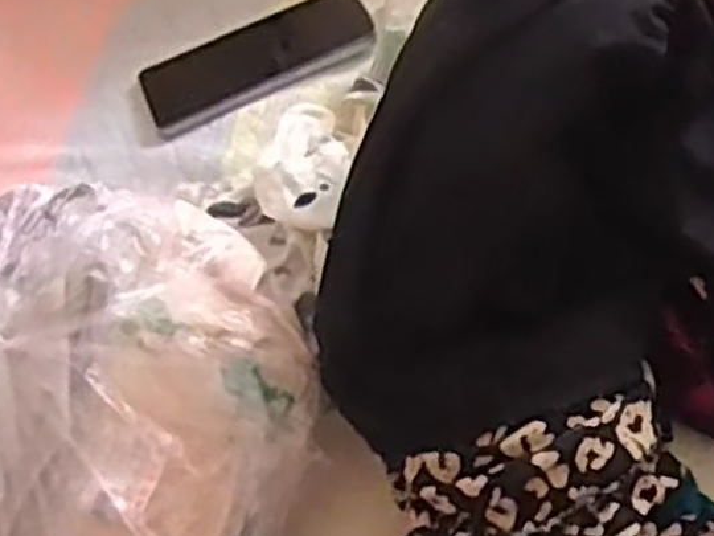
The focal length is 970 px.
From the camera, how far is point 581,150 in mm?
386

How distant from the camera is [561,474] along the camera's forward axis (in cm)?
39.0

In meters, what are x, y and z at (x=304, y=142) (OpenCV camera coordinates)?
(-0.027, -0.073, 0.572)

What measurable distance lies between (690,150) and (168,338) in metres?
0.244

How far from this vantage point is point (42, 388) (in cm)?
44.8

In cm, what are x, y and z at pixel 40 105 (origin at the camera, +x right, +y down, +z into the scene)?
(-21.6, -11.7, 74.3)

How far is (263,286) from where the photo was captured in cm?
48.0

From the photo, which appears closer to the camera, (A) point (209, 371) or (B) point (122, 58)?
(A) point (209, 371)

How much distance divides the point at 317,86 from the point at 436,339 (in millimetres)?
319

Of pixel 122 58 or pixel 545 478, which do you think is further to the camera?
pixel 122 58

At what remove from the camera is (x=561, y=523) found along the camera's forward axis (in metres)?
0.385

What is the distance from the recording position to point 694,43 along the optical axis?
402 millimetres

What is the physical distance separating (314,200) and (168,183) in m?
0.153

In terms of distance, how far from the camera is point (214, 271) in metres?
0.488

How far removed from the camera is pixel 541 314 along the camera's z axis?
404 millimetres

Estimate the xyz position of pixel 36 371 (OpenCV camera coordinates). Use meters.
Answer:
(-0.129, 0.042, 0.449)

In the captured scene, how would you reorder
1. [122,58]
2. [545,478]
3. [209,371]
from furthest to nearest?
1. [122,58]
2. [209,371]
3. [545,478]

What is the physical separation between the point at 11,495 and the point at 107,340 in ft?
0.232

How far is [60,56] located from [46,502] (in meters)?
0.429

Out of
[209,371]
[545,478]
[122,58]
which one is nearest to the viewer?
[545,478]

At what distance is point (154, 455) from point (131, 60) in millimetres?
390

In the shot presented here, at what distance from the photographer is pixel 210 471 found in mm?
429
